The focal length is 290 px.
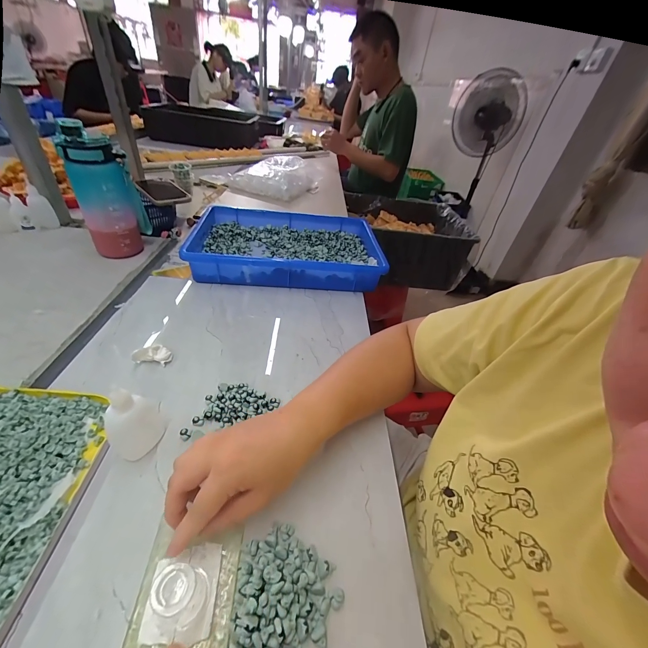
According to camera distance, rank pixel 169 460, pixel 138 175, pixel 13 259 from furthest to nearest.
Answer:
1. pixel 138 175
2. pixel 13 259
3. pixel 169 460

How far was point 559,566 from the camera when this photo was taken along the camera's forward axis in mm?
178

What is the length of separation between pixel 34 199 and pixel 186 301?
41.7 cm

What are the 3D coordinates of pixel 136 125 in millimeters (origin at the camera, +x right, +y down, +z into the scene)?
(-946, -1000, 1485)

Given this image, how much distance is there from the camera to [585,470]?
18.3 centimetres

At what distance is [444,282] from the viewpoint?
1276 millimetres

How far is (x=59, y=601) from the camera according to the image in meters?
0.211

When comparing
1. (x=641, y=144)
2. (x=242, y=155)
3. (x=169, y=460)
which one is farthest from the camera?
(x=641, y=144)

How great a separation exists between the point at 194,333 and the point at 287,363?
149 mm

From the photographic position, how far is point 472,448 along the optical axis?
0.840ft

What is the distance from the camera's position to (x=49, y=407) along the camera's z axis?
1.012 feet

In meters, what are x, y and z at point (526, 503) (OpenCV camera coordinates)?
(0.144, 0.128, 0.210)

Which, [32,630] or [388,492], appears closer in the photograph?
[32,630]

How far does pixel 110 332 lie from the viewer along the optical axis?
16.40 inches

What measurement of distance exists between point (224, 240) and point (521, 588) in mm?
662

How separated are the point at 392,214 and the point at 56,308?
1.322m

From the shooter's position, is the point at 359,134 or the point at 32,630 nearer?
the point at 32,630

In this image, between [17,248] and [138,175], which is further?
[138,175]

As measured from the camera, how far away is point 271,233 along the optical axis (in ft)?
2.273

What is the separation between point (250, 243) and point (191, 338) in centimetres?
31.4

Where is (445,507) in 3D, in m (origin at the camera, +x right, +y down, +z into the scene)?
(0.105, 0.158, 0.253)

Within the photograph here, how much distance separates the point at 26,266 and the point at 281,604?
0.632 m

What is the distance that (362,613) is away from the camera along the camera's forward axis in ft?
0.751
